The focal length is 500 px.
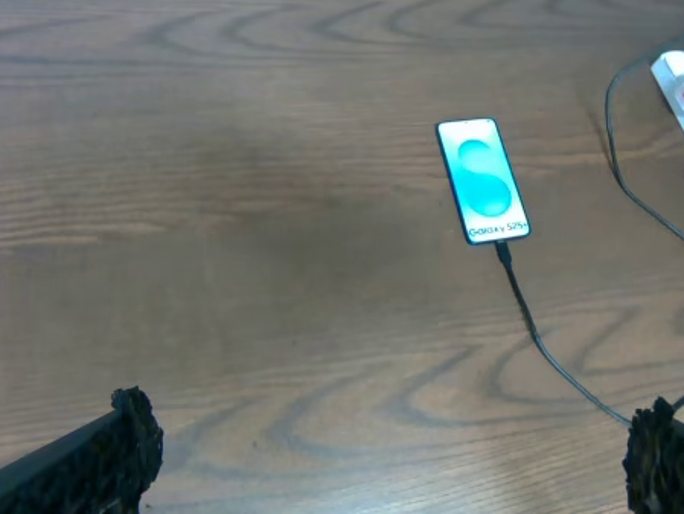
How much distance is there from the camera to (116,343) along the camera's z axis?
472 millimetres

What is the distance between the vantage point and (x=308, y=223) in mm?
528

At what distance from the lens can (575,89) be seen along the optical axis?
0.62m

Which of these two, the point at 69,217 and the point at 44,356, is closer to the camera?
the point at 44,356

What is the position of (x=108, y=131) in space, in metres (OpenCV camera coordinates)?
(-0.246, -0.133, 0.554)

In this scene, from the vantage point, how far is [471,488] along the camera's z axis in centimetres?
43.9

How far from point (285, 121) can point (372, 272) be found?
20.3 cm

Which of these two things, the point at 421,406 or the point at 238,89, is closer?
the point at 421,406

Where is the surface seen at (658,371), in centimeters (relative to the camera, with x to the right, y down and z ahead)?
(33.5, 12.1, 48.8)

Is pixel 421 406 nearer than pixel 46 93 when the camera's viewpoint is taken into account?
Yes

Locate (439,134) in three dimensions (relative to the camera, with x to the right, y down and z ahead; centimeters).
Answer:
(11.4, -14.2, 57.2)

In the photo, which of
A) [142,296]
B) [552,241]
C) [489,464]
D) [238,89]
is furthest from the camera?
[238,89]

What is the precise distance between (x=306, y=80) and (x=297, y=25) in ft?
0.28

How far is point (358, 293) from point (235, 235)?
139 millimetres

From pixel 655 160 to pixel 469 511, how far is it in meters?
0.48

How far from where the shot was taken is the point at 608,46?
0.65 meters

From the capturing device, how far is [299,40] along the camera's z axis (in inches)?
24.32

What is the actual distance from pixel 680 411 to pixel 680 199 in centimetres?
25.9

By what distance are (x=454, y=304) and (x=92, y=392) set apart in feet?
1.13

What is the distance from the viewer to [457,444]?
0.45 meters

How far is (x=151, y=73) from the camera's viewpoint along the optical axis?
1.920 ft

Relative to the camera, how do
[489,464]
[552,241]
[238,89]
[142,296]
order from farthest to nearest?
1. [238,89]
2. [552,241]
3. [142,296]
4. [489,464]

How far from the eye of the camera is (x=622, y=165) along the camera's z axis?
0.58 meters
